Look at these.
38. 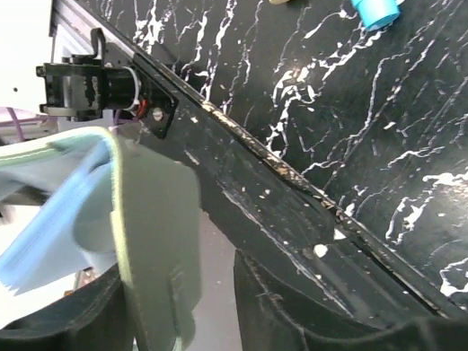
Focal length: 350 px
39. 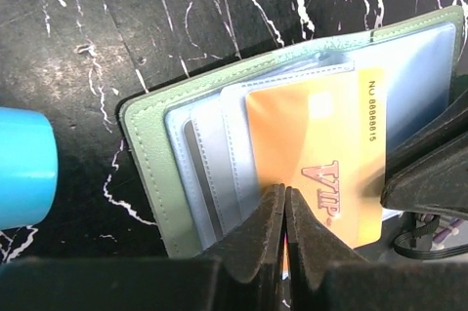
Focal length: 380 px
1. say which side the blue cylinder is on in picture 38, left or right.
Right
